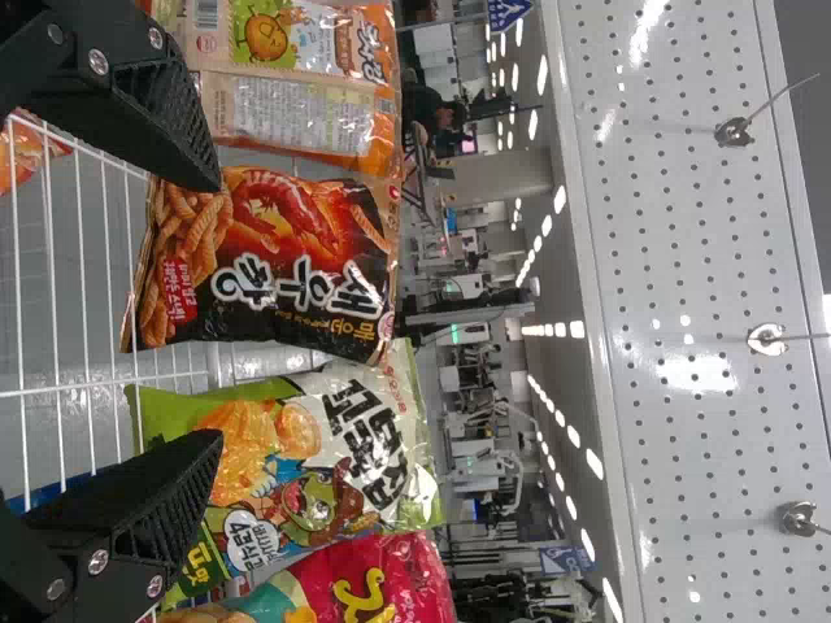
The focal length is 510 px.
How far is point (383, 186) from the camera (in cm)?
44.7
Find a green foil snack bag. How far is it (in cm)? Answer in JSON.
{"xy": [327, 461], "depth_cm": 40.3}
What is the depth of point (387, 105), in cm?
46.4
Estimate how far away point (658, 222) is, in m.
0.432
